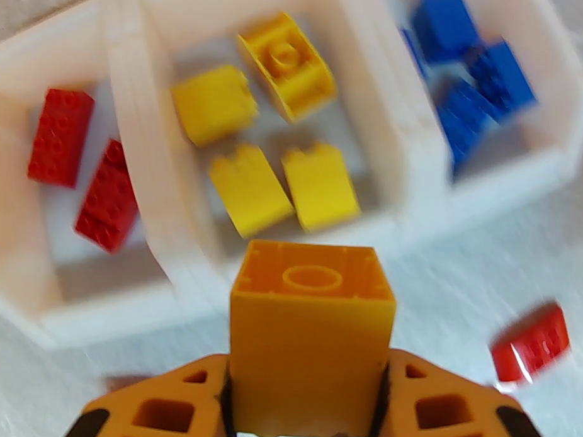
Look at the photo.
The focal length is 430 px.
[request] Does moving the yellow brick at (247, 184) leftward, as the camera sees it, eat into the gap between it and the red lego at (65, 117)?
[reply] yes
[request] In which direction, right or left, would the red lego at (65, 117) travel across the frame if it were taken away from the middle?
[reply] left
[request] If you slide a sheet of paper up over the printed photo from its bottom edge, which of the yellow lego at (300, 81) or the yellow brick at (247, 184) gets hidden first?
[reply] the yellow brick
